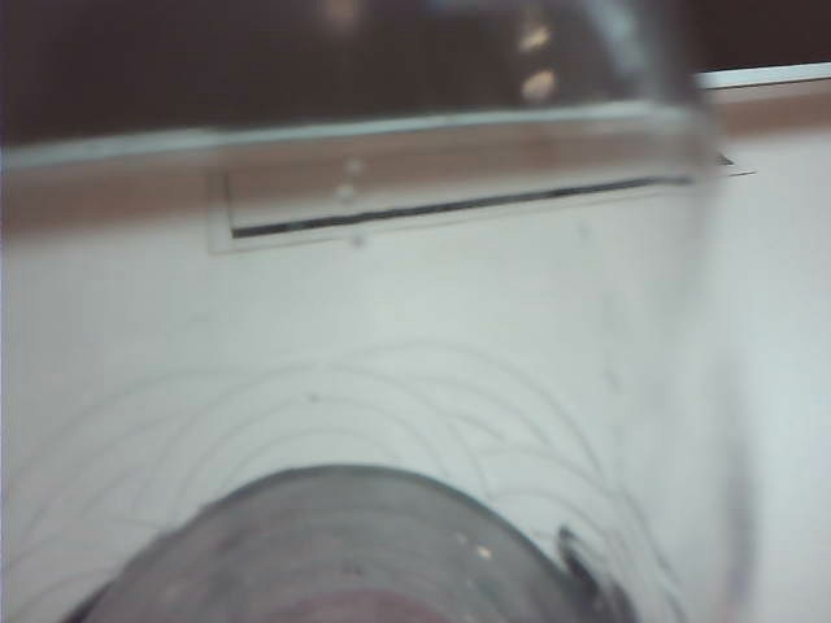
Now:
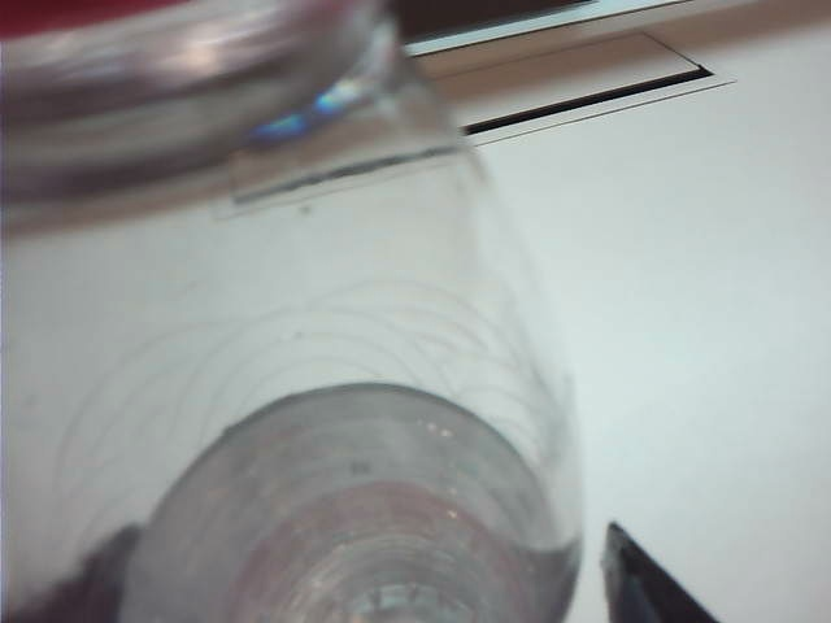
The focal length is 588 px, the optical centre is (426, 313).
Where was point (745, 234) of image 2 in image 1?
[760, 325]
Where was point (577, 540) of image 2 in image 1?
out of view
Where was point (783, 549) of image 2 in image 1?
out of view
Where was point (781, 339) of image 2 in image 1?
[799, 441]
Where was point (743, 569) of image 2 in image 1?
out of view
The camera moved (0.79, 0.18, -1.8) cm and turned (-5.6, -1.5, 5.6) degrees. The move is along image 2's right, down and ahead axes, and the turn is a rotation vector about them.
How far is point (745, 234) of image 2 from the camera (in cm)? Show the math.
Match in image 1: (760, 325)
Lens distortion: small
Corrected for the turn = (760, 325) rotated by (5.6, 1.5, -5.6) degrees = (779, 233)
Parallax in x = 779 - 745 = 34 px
Pixels from centre = 779 - 426 = 353 px
Depth = (focal length * move right - pixels from centre * move ahead) / parallax = (588 * 0.79 - 353 * (-1.8)) / 34 = (464.52 - (-635.4)) / 34 = 1099.92 / 34 = 32.4 cm
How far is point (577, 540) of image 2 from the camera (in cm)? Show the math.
Match in image 1: out of view, so can't triangulate
Estimated depth ≈ 21.3 cm
